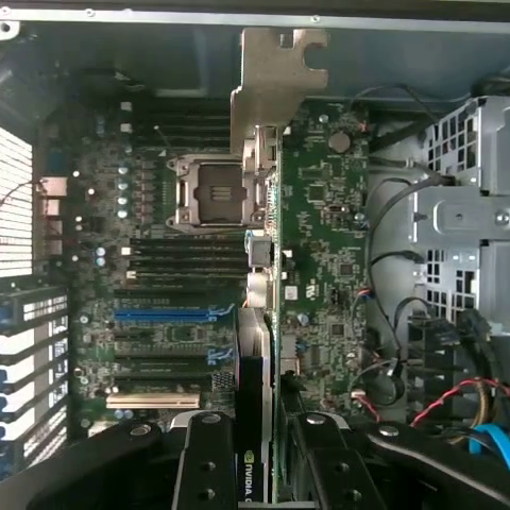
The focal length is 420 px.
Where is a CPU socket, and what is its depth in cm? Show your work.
Pixel: (207, 190)
Edges: (215, 154), (215, 232)
Span in the image = 232 - 154 = 78 px
Physical span ≈ 7.4 cm
Depth = focal length · physical span / span in the image = 420 · 7.4 / 78 = 39.8 cm
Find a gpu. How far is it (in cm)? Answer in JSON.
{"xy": [258, 352], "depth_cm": 13.5}
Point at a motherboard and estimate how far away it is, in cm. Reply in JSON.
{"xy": [323, 233], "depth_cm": 40.6}
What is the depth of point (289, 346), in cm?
40.1
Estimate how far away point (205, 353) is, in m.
0.40
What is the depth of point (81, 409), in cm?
40.0
